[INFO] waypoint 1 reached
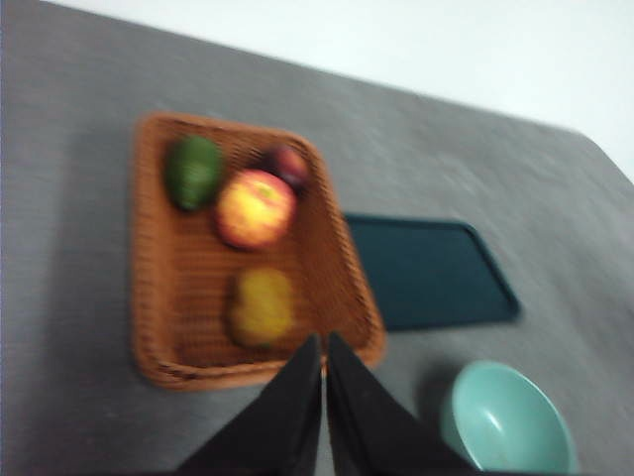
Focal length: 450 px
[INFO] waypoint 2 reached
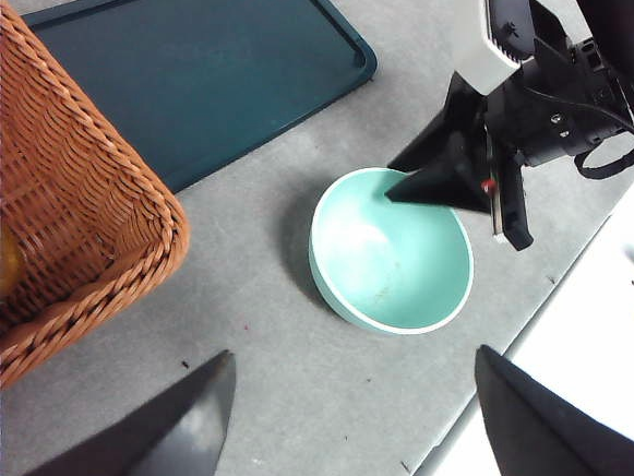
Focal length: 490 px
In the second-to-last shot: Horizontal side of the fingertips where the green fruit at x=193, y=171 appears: left
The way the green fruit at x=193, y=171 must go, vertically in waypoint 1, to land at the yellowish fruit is down.
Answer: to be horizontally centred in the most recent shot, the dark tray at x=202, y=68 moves right.
